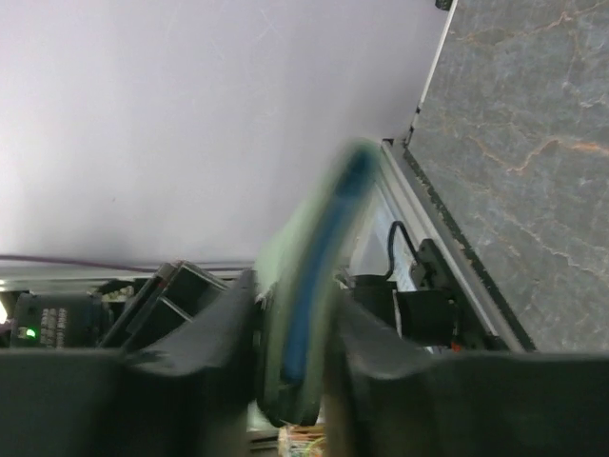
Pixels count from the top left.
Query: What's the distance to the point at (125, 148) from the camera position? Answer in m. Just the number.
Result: 0.60
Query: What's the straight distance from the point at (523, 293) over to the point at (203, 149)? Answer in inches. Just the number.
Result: 19
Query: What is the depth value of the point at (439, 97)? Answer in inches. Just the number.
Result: 20
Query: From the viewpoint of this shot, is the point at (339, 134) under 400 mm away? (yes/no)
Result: No.
